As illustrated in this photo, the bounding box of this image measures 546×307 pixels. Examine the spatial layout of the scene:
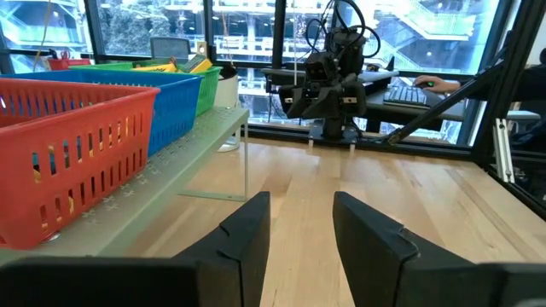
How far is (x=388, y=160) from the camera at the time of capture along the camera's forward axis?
0.641 meters

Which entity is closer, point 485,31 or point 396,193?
point 396,193

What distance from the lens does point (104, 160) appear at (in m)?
0.158

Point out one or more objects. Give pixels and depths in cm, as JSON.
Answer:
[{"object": "red tray", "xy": [69, 149], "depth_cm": 13.4}]

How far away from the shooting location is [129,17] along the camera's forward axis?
114.31 inches

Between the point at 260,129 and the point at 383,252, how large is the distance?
0.729 meters

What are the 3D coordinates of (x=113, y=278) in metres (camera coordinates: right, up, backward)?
(-0.021, -0.016, -0.036)

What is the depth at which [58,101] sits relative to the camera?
21.0 cm

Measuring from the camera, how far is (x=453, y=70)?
277.1 centimetres

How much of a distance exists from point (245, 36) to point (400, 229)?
3.140 metres

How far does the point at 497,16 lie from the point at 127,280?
368.3cm

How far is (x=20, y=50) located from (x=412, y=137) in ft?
12.626

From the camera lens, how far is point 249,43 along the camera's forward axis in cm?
292.8

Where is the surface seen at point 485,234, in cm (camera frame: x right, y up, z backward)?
(30.3, -11.4, -39.5)

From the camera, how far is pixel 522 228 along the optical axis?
1.354ft

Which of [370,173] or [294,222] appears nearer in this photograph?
[294,222]

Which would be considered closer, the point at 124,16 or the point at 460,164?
the point at 460,164

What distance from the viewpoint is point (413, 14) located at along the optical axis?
262.9cm
